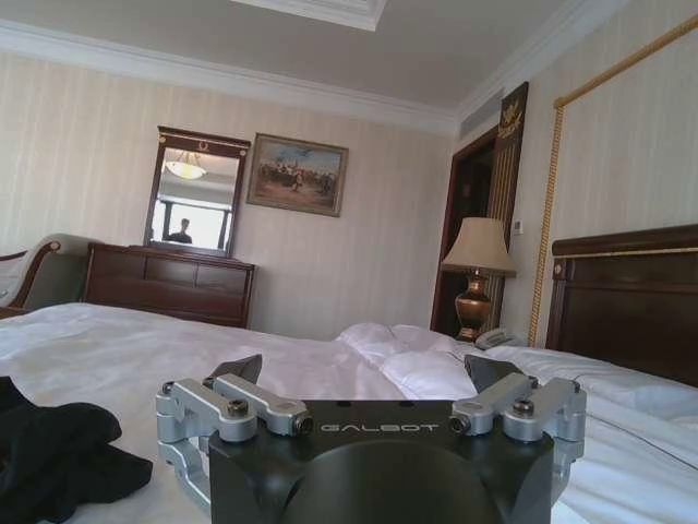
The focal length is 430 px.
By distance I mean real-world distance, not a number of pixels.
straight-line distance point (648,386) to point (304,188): 291 centimeters
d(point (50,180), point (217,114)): 142 centimeters
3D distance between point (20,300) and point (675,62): 359 centimeters
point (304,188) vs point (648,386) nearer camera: Point (648,386)
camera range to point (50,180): 337 centimeters
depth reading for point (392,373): 104 centimeters
